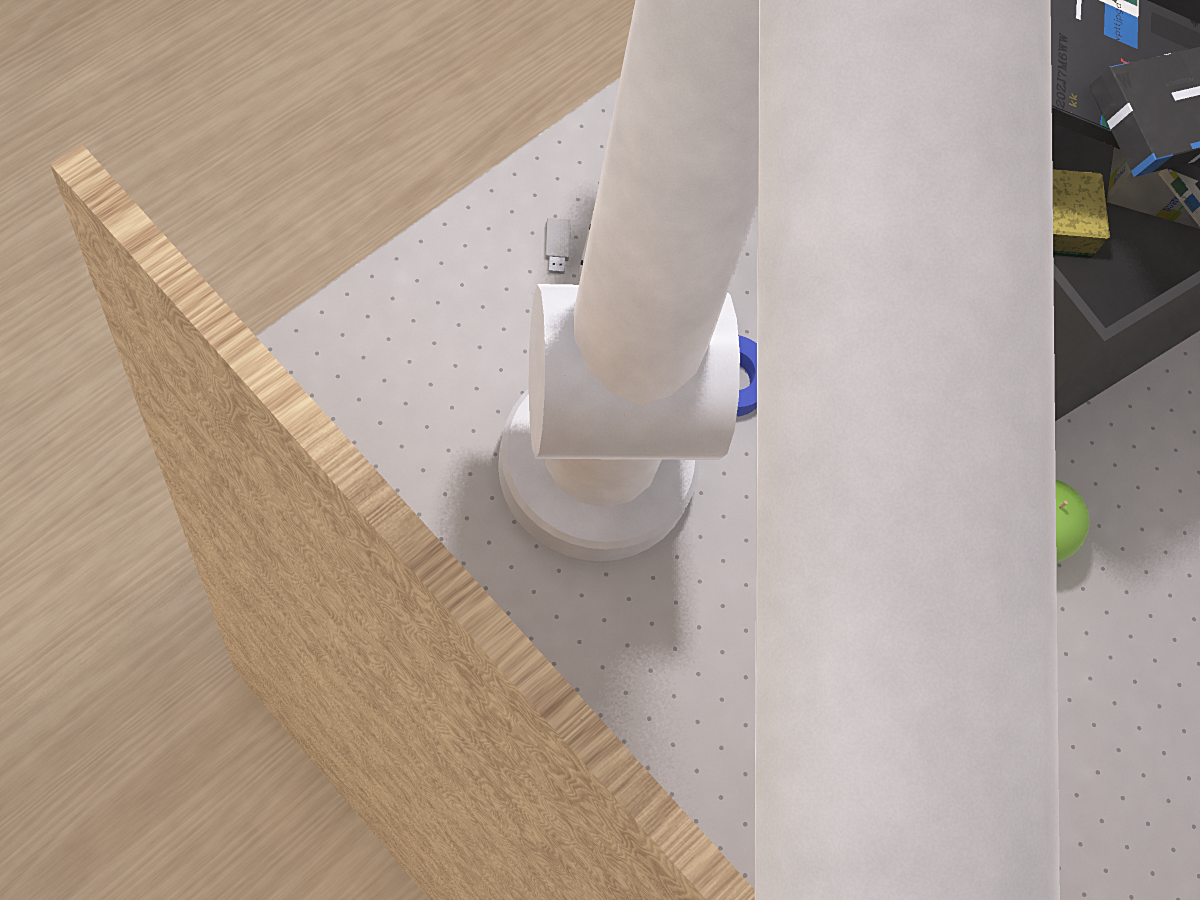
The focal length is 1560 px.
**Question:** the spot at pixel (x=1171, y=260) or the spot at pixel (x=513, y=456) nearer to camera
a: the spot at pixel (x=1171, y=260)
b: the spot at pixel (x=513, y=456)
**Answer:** b

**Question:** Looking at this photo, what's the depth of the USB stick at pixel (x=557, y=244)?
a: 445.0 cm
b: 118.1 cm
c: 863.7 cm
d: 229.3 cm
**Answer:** b

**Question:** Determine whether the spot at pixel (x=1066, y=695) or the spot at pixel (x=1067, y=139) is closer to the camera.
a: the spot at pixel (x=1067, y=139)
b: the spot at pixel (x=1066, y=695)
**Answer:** b

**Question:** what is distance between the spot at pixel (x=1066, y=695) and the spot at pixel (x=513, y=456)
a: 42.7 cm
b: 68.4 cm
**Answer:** a

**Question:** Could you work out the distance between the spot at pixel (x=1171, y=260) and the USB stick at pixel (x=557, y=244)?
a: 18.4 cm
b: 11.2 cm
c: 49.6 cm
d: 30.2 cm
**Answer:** c

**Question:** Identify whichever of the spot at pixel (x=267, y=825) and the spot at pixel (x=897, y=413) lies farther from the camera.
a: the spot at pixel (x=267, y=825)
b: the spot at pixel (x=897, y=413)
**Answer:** a

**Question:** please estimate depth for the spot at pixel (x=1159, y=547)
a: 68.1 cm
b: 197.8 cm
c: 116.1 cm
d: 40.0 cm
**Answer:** c

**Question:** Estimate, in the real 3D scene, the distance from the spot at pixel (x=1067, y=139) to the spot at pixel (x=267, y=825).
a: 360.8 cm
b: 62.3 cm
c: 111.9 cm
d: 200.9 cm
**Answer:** c

